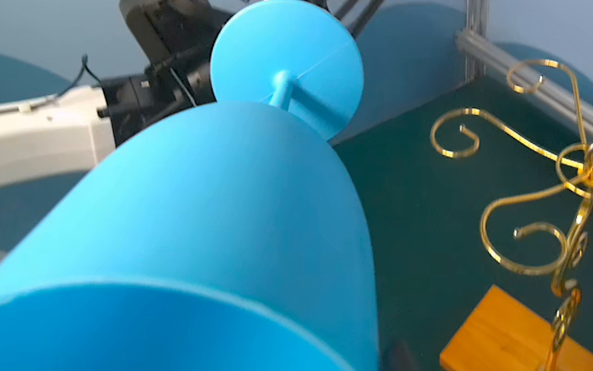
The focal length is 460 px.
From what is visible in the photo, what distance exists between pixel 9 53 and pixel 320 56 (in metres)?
0.65

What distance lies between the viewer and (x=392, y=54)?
3.020 feet

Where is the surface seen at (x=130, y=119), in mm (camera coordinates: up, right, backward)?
(60, -147, -442)

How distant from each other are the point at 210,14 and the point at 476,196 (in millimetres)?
524

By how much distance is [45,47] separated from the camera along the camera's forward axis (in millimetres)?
709

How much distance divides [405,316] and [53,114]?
47.0cm

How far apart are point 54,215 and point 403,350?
0.07m

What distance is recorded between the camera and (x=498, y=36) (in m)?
0.90

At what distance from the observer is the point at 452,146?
831mm

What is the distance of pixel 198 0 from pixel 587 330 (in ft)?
1.90

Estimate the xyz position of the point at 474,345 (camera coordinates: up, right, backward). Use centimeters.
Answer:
(-18.0, 22.1, -57.0)

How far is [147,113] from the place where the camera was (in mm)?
443

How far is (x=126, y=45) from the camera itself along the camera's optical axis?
74.3 centimetres

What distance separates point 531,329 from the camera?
561 mm

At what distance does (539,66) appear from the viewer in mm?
807

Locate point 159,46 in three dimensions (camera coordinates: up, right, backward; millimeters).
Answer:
(122, -123, -431)

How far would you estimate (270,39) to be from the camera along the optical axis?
21.6cm
